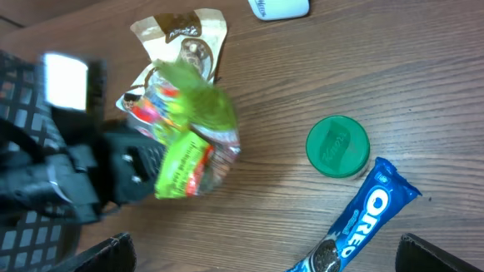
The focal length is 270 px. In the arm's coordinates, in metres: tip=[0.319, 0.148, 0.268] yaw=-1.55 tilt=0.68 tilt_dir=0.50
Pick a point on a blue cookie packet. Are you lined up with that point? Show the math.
Blue cookie packet: at (386, 194)
Where the gripper would land if lowered vertically: (339, 209)
Offset right in the image ≈ 0.054 m
Offset up in the image ≈ 0.020 m
Image right, in the arm's axes = (cos(yaw), sin(yaw)) = (cos(-1.55), sin(-1.55)) = (0.021, -1.000)
Image up, in the arm's axes = (-sin(yaw), cos(yaw)) = (1.000, 0.021)
Move = offset right × image right + offset up × image up = 0.054 × (0.021, -1.000) + 0.020 × (1.000, 0.021) = (0.021, -0.054) m
New position = tip + move = (0.319, 0.148) + (0.021, -0.054) = (0.340, 0.094) m
Length of the move = √(0.021² + (-0.054)²) = 0.058 m
Lined up (within 0.02 m)? 0.058 ≥ 0.02, so no
